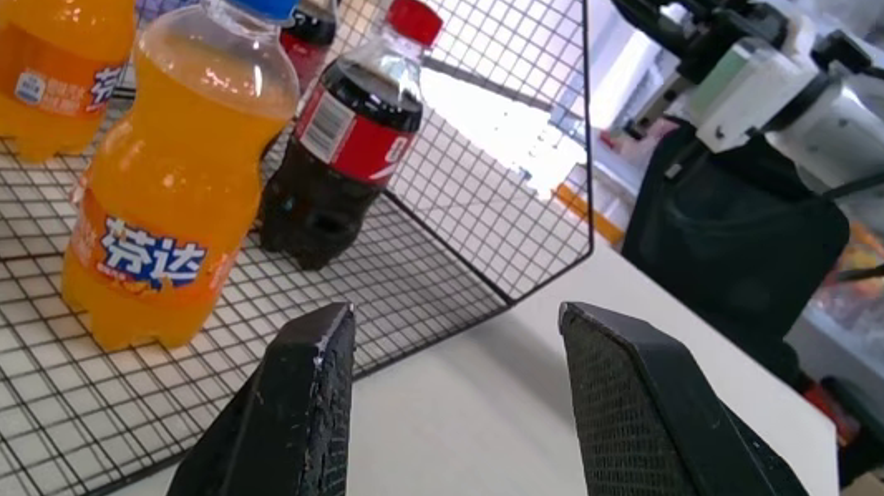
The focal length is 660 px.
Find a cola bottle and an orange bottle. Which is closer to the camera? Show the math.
Cola bottle: at (350, 146), depth ≈ 33.2 cm
Orange bottle: at (173, 196), depth ≈ 22.4 cm
Depths: 22.4 < 33.2
Closer to the camera: orange bottle
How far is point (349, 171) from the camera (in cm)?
33.8
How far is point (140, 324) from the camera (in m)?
0.250
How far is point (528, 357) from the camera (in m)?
0.426
